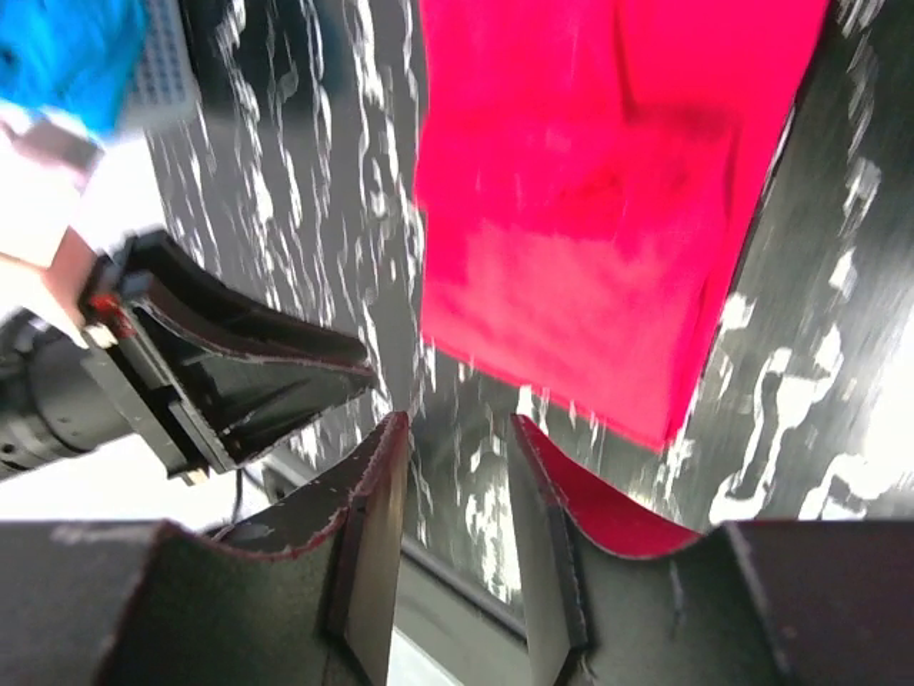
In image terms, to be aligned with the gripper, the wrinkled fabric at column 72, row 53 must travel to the right.
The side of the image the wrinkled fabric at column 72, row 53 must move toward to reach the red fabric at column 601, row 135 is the right.
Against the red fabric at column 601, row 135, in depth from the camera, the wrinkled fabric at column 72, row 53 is farther.
